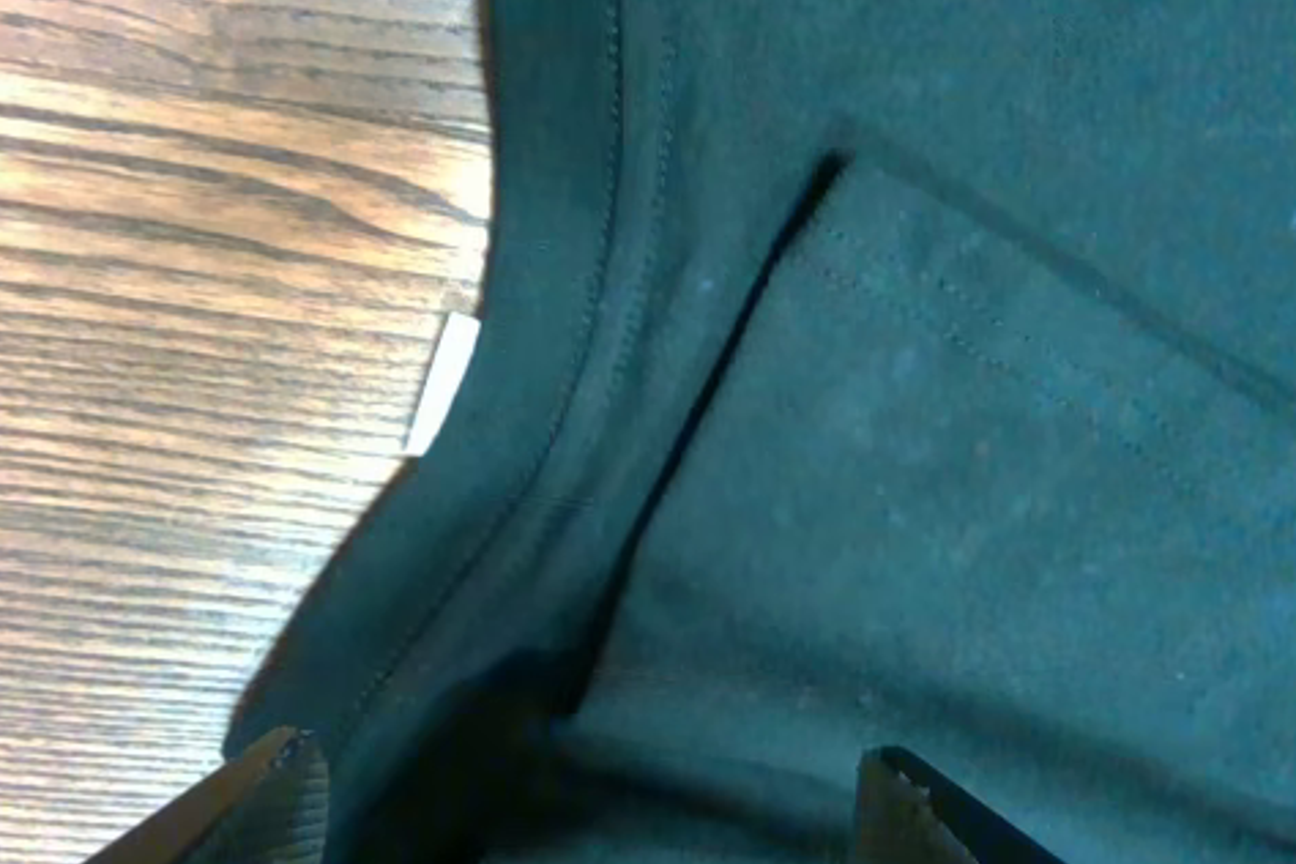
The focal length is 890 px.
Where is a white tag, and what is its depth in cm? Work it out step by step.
Position in the image: (457, 343)
Opposite edges: (420, 454), (465, 316)
Span in pixels = √((465 - 420)² + (454 - 316)²) = 145 px
Physical span ≈ 2.6 cm
Depth = focal length · physical span / span in pixels = 890 · 2.6 / 145 = 16.0 cm
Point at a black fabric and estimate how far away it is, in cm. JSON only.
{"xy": [950, 460], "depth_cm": 16.9}
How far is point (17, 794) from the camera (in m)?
0.17
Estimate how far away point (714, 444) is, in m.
0.16
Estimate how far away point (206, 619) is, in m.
0.16
